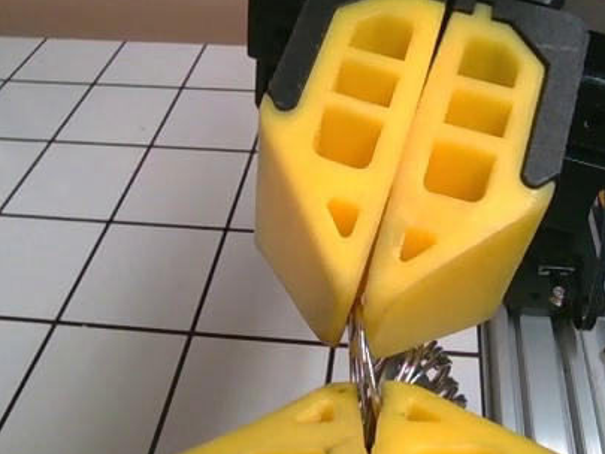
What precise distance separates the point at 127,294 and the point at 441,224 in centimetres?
39.4

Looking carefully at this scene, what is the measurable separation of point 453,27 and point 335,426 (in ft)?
0.244

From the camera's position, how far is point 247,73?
0.653 meters

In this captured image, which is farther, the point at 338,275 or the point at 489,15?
the point at 489,15

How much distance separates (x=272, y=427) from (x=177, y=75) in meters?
0.627

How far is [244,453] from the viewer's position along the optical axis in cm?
7.3

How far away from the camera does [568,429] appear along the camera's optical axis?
0.355m

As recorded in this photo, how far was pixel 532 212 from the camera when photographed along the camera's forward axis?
3.63 inches

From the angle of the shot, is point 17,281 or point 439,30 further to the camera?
point 17,281

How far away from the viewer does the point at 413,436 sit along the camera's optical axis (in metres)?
0.074

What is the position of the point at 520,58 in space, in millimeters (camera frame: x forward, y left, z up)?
(104, -40, 31)

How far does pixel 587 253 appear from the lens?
0.420m

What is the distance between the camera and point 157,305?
17.44 inches

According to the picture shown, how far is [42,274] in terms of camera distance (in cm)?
47.3

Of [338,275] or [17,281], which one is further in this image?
[17,281]

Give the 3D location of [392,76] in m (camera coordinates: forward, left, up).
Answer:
(0.103, -0.016, 0.027)

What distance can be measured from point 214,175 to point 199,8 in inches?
12.06

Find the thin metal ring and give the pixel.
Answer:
(366, 363)
